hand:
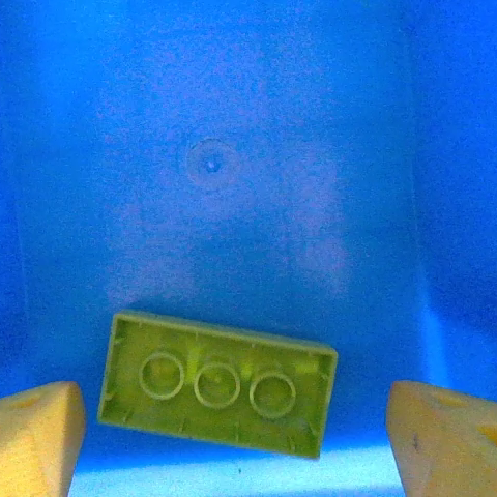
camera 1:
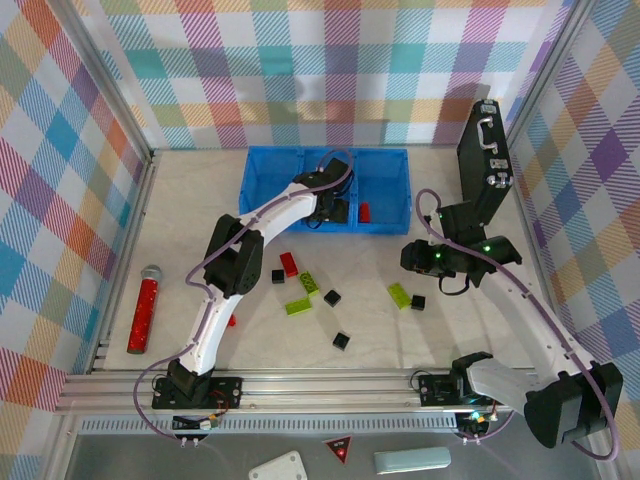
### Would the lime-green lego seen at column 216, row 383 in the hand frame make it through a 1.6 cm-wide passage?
No.

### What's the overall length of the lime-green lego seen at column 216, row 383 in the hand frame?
6.0 cm.

